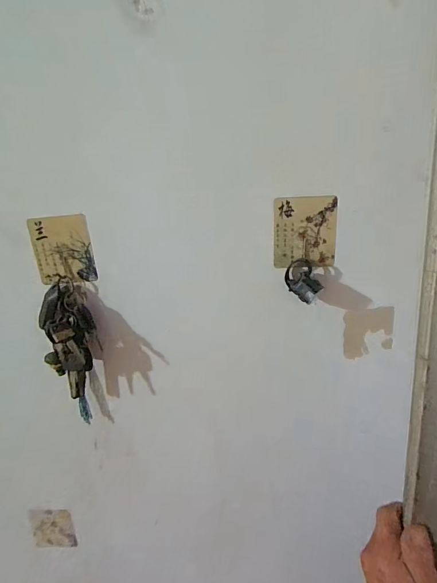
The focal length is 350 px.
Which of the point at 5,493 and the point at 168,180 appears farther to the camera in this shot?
the point at 5,493

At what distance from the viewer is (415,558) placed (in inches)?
12.06

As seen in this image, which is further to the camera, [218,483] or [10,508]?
[10,508]

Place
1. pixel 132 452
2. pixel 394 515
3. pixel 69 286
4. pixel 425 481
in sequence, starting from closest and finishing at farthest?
pixel 425 481 < pixel 394 515 < pixel 69 286 < pixel 132 452

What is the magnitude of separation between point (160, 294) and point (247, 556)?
0.42 meters

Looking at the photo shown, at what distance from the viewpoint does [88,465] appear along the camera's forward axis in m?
0.54

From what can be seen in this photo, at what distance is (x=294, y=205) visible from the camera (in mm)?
415

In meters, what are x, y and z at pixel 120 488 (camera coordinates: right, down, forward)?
(-0.151, 0.303, 0.541)

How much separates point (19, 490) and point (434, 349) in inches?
32.53

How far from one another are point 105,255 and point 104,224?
3.9 centimetres

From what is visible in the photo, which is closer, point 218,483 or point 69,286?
point 69,286

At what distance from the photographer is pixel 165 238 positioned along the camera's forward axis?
0.48 metres

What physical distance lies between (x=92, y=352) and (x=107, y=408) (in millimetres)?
100

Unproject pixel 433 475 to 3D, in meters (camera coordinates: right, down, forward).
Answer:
(0.183, 0.157, 0.299)

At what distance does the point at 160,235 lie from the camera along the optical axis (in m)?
0.47

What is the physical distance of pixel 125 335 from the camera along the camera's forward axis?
0.47 meters

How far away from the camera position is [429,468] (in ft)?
0.98

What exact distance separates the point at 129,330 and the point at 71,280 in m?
0.10

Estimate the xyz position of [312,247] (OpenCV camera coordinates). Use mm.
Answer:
(115, -53, 428)

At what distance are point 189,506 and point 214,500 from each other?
1.56 inches

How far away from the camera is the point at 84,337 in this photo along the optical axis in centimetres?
43.8

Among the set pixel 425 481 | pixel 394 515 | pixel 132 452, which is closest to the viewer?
pixel 425 481

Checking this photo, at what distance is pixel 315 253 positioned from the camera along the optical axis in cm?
43.0
